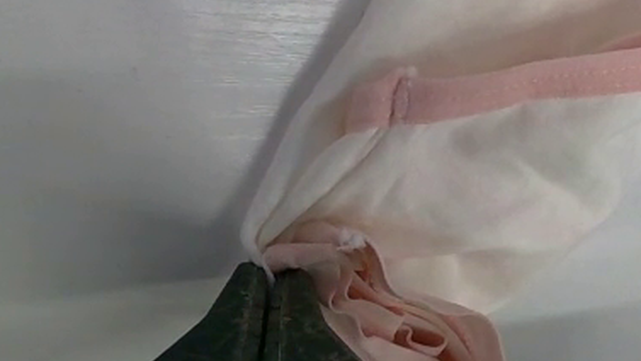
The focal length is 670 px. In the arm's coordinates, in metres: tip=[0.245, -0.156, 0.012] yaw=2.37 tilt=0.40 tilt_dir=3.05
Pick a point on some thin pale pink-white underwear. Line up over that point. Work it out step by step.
Thin pale pink-white underwear: at (515, 76)
Where the gripper would land: (264, 258)
Error right in the image ≈ 0.046 m
Error up in the image ≈ 0.046 m
Image right, in the arm's axes = (cos(yaw), sin(yaw)) = (cos(2.37), sin(2.37)) = (-0.717, 0.697)
Image up, in the arm's axes = (-sin(yaw), cos(yaw)) = (-0.697, -0.717)
Move = error right * image right + error up * image up = 0.046 * (-0.717, 0.697) + 0.046 * (-0.697, -0.717) = (-0.065, -0.001) m
New position = tip + move = (0.245, -0.156) + (-0.065, -0.001) = (0.180, -0.157) m
Length of the move = sqrt((-0.065)^2 + (-0.001)^2) = 0.065 m
Lined up before moving (within 0.02 m)? 0.065 >= 0.02, so no
